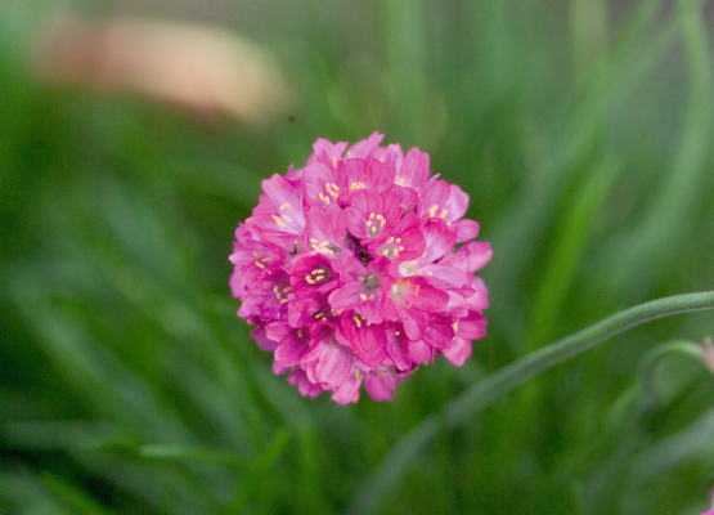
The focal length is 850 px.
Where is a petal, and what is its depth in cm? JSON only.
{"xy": [438, 240], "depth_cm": 7.4}
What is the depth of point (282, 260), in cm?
7.4
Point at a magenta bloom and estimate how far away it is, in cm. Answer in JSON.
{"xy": [359, 269], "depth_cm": 7.2}
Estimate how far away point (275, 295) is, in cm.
7.5
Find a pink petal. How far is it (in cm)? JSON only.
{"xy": [333, 366], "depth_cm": 7.4}
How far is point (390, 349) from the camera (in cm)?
7.2
